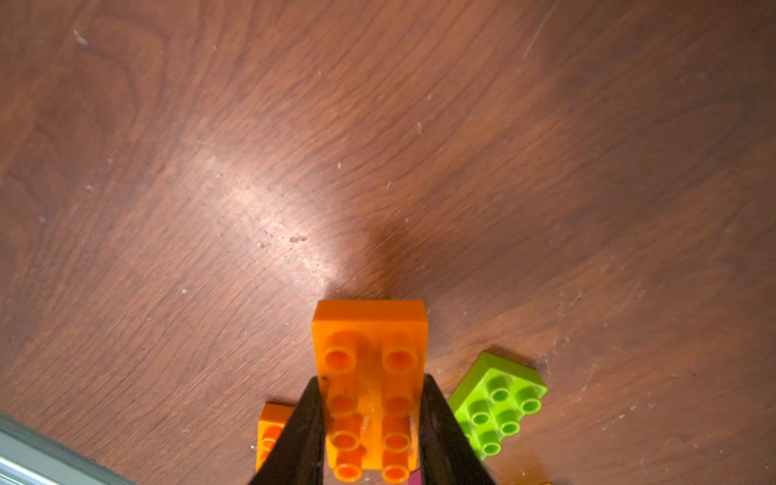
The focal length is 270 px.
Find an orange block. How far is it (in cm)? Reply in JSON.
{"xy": [370, 337], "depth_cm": 7.9}
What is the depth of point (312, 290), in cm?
11.7
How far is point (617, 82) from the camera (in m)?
0.086
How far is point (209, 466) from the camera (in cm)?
16.7
